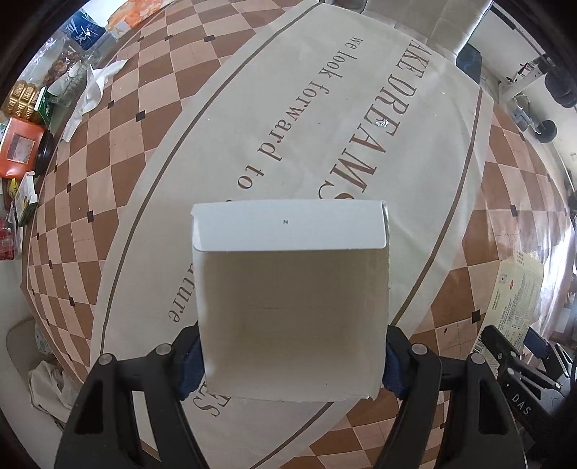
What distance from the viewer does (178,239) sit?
16.7cm

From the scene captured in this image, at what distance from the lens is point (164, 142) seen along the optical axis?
171 millimetres

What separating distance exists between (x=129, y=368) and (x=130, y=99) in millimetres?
291

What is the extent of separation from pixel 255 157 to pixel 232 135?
3.1cm

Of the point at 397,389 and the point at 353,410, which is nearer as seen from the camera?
the point at 397,389

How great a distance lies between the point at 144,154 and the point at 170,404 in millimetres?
215

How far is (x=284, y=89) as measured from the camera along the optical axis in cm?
16.9

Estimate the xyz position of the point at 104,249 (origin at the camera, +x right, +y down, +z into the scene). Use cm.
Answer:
(-19.4, 0.5, 17.0)

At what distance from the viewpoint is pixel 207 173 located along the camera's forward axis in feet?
0.55

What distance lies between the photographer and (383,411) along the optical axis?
155mm

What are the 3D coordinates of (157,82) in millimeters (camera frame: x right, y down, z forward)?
(-160, -194, 175)

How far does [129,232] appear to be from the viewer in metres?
0.17

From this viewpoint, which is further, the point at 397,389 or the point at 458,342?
the point at 458,342

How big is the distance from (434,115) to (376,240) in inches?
7.95

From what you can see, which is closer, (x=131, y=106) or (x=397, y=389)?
(x=397, y=389)

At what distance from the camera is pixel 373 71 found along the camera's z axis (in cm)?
16.7

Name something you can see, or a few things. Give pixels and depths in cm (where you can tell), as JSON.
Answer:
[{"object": "printed tablecloth", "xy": [324, 126], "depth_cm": 16.7}, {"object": "white carton", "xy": [292, 307]}, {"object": "crumpled white tissue", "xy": [90, 94]}]

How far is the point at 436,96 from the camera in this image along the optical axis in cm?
16.5
